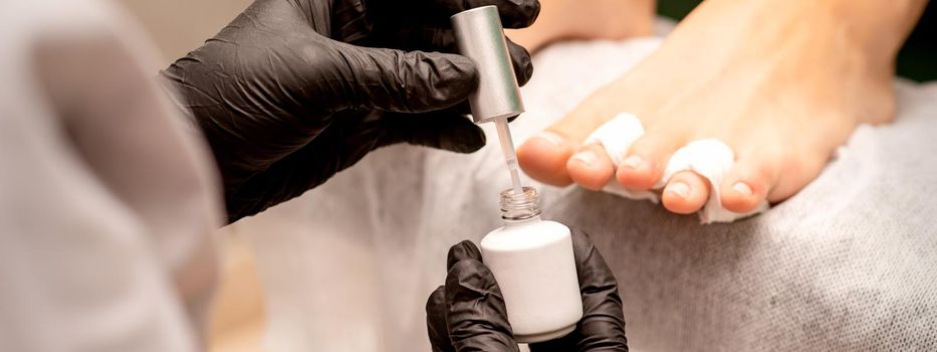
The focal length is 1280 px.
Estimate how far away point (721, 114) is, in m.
0.589
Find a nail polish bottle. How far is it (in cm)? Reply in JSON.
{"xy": [533, 270], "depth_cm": 46.1}
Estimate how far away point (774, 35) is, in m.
0.635
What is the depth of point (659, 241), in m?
0.551
